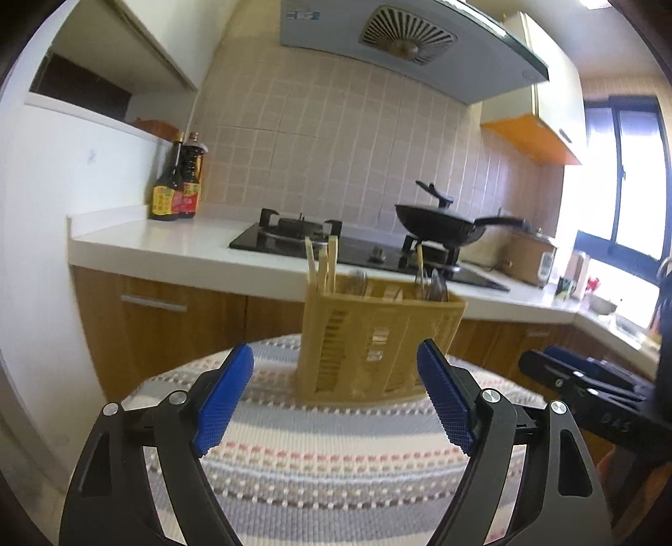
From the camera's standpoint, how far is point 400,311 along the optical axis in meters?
0.256

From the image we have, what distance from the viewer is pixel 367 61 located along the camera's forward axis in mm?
790

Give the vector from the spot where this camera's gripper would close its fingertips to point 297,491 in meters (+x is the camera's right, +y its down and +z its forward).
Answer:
(-0.034, 0.153, 0.039)

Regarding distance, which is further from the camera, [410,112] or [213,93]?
[410,112]

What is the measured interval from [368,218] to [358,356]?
81.8 centimetres

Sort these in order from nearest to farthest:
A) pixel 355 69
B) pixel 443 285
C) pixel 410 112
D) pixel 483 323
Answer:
1. pixel 443 285
2. pixel 483 323
3. pixel 355 69
4. pixel 410 112

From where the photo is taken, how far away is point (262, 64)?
0.727m

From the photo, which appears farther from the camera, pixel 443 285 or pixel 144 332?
pixel 144 332

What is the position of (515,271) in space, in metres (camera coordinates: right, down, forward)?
(0.841, -0.034, 1.000)

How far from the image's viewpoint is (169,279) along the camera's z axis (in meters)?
0.359

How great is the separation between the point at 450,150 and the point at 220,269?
107.6 cm

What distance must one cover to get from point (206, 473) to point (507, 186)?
1.532 m

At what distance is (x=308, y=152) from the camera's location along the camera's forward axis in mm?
889

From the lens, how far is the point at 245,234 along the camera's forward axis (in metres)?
0.578

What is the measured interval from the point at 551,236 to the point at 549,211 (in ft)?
0.475

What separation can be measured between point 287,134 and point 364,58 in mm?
479

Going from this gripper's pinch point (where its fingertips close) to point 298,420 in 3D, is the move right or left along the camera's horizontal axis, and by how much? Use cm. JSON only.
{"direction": "left", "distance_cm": 4.2}

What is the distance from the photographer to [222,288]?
381 mm

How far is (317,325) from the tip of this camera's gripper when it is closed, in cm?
12.0

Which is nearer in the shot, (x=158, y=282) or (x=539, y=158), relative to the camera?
(x=158, y=282)

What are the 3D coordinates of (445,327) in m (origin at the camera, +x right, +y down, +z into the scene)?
(0.128, 0.058, 0.281)

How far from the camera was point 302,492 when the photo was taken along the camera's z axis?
169 mm

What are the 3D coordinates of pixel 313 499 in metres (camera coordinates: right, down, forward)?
(-0.019, 0.193, 0.163)

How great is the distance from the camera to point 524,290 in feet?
2.434

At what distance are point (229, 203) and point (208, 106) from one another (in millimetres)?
417

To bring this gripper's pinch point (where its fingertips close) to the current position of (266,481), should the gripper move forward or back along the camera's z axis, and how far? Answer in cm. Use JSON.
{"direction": "forward", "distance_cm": 4.1}

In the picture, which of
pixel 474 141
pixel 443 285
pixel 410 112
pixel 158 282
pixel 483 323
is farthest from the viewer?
pixel 474 141
